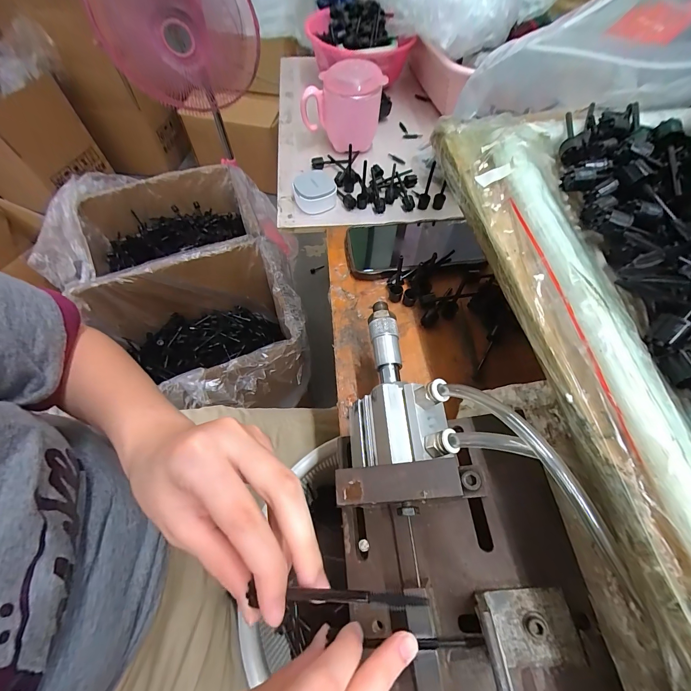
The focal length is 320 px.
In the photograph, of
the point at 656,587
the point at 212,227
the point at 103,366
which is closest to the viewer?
the point at 656,587

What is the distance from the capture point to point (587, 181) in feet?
0.707

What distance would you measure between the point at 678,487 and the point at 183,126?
1.731m

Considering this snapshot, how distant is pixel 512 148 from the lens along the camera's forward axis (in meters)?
0.246

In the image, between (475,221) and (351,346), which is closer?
(475,221)

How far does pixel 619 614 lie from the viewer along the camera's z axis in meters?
0.190

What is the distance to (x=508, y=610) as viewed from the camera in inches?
7.51

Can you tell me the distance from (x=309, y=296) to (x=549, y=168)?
3.799 ft

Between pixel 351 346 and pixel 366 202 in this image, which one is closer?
pixel 351 346

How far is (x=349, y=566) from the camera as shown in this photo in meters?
0.230

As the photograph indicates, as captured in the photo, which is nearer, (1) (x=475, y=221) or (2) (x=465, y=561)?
(2) (x=465, y=561)

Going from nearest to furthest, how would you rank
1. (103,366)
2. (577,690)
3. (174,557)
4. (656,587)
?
(656,587) → (577,690) → (103,366) → (174,557)

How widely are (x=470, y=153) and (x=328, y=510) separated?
1.554 feet

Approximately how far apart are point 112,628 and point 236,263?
2.198 feet

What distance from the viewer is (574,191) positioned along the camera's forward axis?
222mm

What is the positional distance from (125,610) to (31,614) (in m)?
0.107

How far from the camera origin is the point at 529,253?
0.677 feet

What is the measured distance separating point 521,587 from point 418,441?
10.7 cm

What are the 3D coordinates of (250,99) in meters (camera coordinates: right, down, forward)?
(-0.333, -0.860, 1.119)

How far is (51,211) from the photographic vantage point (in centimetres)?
73.4

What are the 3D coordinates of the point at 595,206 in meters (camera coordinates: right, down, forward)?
(0.160, -0.089, 0.205)

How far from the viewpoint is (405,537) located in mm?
227

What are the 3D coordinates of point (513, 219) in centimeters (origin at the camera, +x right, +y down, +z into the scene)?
(11.7, -8.8, 22.3)
